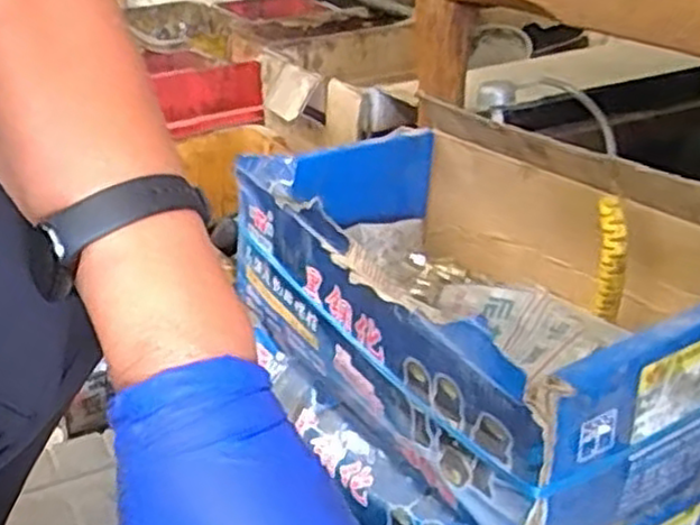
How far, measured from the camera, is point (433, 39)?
2.397 feet

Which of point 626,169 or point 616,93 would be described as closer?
point 626,169

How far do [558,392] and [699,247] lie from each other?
22.7 centimetres

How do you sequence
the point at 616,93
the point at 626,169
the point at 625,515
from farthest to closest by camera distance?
the point at 616,93 → the point at 626,169 → the point at 625,515

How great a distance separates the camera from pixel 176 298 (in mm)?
264

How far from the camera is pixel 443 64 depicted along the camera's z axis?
73.9 centimetres

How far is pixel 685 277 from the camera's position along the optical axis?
23.79 inches

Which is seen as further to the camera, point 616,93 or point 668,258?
point 616,93

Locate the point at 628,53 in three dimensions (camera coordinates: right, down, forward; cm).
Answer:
(29.0, -22.7, 94.2)

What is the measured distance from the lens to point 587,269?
663 millimetres

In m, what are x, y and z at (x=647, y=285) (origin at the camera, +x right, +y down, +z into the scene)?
(0.204, 0.016, 0.624)

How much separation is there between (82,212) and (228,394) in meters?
0.082

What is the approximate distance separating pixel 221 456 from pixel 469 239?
1.772ft

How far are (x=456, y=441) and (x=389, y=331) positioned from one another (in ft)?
0.242

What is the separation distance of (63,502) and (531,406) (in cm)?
35.2

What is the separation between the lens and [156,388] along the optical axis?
0.835ft

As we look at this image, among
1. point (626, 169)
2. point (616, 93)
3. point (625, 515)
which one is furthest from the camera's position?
point (616, 93)

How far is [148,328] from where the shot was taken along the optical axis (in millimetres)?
260

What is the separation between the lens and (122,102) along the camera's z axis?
0.285 meters

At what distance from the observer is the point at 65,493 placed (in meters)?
0.574

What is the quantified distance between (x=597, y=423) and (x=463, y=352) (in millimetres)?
73

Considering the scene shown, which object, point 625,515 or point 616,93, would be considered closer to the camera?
point 625,515

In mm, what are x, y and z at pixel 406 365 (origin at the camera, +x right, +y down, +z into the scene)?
(29, 61, 493)
